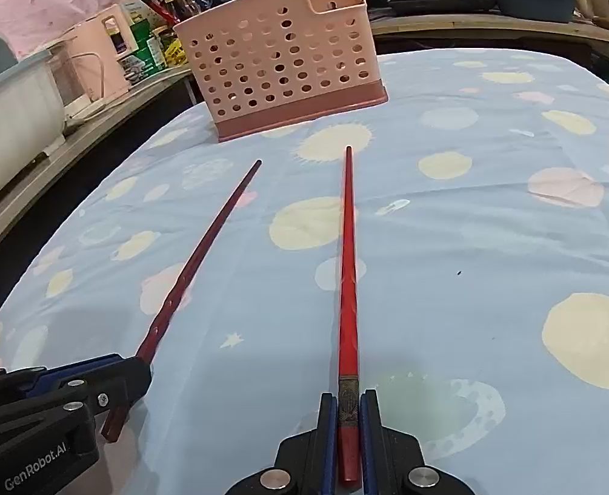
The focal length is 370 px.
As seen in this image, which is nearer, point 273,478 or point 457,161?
point 273,478

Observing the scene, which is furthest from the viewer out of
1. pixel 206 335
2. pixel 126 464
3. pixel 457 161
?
pixel 457 161

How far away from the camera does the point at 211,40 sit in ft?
1.06

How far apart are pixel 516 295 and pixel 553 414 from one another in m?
0.06

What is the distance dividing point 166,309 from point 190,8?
1274mm

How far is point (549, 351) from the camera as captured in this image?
11.2 centimetres

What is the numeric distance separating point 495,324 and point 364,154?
171 millimetres

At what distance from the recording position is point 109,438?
0.14 metres

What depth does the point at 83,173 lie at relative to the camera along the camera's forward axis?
2.278ft

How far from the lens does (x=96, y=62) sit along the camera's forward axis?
0.72 meters

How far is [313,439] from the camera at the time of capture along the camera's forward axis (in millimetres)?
89

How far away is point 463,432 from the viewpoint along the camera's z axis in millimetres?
102

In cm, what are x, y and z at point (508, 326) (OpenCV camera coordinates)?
(7.8, 2.8, 12.6)

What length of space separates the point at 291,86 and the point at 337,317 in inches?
10.65

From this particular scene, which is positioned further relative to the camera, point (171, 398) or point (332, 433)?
point (171, 398)

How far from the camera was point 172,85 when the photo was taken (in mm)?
781

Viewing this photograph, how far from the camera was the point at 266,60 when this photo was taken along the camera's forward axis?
0.33 metres

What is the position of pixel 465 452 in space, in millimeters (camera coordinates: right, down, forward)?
(50, 62, 96)

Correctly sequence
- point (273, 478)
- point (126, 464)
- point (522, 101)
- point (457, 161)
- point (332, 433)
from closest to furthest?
1. point (273, 478)
2. point (332, 433)
3. point (126, 464)
4. point (457, 161)
5. point (522, 101)

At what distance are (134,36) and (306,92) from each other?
2.640ft

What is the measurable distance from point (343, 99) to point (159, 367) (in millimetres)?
297

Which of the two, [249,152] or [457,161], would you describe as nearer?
[457,161]

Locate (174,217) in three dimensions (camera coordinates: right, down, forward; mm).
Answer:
(-102, -26, 286)
